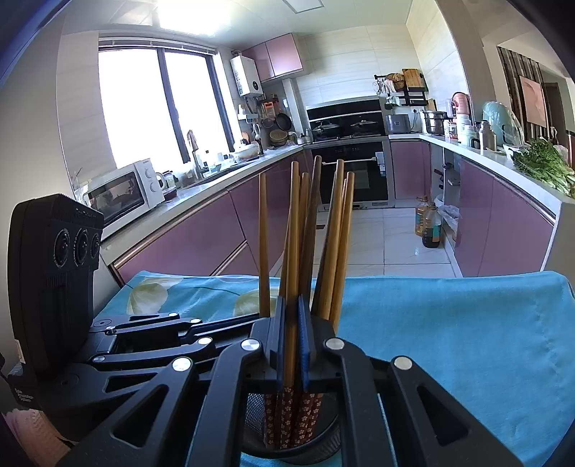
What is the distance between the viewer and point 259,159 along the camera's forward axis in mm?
1701

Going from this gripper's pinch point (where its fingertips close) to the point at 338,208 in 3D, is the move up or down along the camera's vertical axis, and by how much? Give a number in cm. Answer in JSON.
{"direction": "up", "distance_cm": 6.0}

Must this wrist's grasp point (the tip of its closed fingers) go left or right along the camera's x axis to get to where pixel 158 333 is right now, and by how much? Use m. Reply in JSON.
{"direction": "left", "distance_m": 0.084}

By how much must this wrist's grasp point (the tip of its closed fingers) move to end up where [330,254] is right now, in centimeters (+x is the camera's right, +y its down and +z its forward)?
(2.2, -3.4, -0.8)

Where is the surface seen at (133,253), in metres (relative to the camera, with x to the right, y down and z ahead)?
(-0.534, 0.015, 0.625)

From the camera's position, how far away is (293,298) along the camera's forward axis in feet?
0.39

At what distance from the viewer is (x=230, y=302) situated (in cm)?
32.3

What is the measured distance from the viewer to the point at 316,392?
0.214 ft

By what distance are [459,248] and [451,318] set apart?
1.25 metres

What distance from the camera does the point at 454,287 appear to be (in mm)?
225

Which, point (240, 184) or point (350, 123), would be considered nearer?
point (240, 184)

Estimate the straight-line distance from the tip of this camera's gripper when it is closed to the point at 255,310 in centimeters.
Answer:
18.1

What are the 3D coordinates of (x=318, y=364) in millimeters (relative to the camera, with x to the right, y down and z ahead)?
(11, 42, 72)

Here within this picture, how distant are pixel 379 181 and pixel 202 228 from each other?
1.89m

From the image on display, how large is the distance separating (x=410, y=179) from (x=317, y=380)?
240.3cm

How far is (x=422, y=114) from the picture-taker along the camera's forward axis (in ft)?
5.24

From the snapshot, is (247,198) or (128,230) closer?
(128,230)

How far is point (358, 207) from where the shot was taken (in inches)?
92.68

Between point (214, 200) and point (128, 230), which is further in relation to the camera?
point (214, 200)

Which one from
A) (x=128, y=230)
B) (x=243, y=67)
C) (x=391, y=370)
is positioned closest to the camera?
(x=391, y=370)

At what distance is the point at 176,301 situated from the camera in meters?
0.36

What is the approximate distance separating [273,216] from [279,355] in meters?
1.57

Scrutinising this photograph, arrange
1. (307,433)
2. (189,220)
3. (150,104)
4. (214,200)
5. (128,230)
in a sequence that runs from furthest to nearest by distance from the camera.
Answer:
(150,104)
(214,200)
(189,220)
(128,230)
(307,433)

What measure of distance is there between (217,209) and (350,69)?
2435 millimetres

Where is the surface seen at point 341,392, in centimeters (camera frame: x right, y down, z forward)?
(1.8, 4.8, 6.1)

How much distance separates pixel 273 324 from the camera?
93mm

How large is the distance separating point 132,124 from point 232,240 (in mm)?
1178
